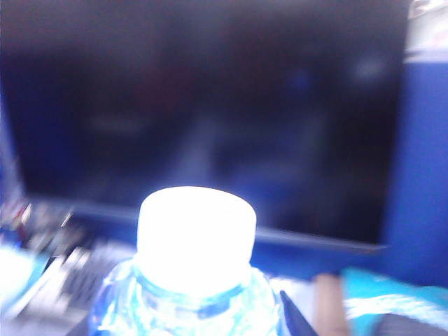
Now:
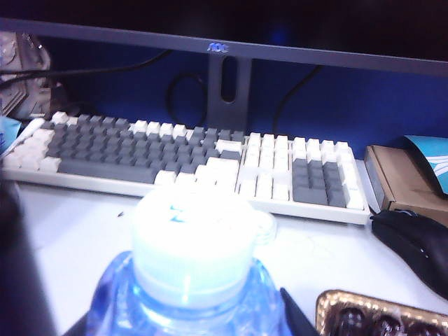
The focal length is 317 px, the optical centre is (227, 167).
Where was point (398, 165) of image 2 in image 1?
[333, 300]
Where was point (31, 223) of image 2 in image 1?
out of view
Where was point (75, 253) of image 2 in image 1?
out of view
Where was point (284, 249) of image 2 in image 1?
out of view
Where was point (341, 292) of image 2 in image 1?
out of view
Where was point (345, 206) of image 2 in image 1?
out of view
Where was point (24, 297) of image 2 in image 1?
out of view
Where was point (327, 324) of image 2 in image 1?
out of view
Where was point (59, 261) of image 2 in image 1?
out of view
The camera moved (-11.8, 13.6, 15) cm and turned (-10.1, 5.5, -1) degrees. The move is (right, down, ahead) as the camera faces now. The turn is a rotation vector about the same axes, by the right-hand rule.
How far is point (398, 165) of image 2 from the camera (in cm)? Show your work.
Match in image 1: (333, 300)
Lens distortion: small
Without the rotation = (333, 300) rotated by (10.1, -5.5, 1) degrees = (294, 237)
Shift in x = 294 - 398 = -104 px
Pixels from centre = 294 - 227 = 67 px
Depth = (focal length · move right - pixels from centre · move ahead) / shift = (317 · (-11.8) - 67 · 15) / (-104) = (-3740.6 - 1005) / (-104) = -4745.6 / (-104) = 45.6 cm
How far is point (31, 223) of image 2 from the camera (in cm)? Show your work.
Match in image 1: out of view, so can't triangulate
Depth ≈ 34.2 cm
